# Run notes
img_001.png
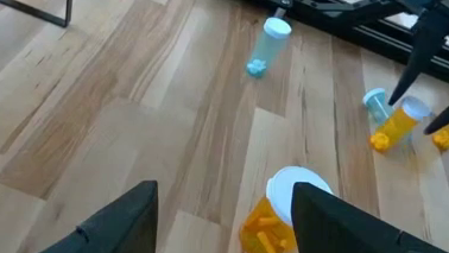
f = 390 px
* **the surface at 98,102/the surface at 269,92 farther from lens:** The surface at 269,92
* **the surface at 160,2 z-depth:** 18 inches
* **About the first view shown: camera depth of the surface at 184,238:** 11 inches
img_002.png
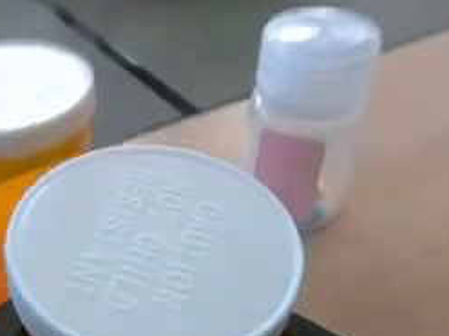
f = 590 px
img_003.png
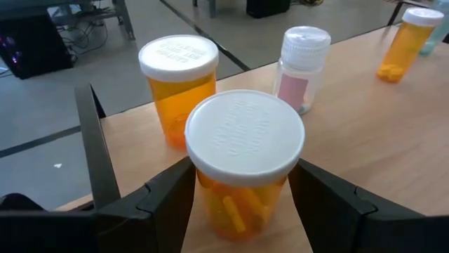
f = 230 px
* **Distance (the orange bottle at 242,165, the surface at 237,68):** 87 inches
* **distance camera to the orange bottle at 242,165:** 3 inches
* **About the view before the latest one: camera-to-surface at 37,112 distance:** 5 inches
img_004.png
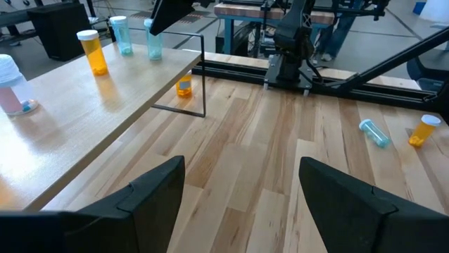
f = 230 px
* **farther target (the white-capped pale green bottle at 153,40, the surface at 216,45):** The surface at 216,45
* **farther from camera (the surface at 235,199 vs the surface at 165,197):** The surface at 235,199
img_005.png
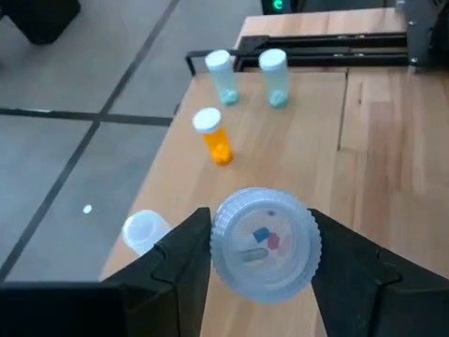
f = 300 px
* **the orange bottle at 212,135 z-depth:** 11 inches
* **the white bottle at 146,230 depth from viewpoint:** 9 inches
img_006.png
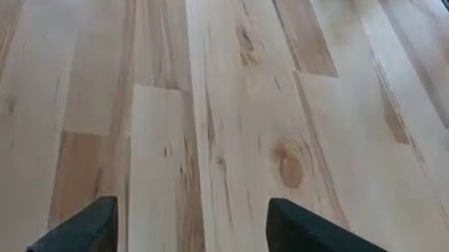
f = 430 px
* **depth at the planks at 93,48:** 12 inches
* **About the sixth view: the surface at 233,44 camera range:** 15 inches
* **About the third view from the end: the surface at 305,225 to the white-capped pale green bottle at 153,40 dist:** 15 inches
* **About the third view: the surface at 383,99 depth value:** 8 inches
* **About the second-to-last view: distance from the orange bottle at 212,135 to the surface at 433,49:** 18 inches
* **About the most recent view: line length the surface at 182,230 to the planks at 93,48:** 6 inches
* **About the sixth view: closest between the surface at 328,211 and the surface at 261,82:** The surface at 328,211
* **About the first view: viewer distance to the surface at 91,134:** 12 inches
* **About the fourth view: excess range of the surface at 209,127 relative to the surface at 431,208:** 6 inches
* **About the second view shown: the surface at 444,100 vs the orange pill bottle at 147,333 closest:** The orange pill bottle at 147,333
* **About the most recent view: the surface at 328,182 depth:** 12 inches
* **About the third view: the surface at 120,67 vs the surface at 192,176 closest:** The surface at 192,176
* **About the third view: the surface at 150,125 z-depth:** 7 inches
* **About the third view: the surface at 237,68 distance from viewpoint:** 86 inches
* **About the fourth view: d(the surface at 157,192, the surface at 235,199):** 12 inches
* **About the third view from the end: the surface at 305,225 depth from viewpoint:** 12 inches
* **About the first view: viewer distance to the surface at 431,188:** 16 inches
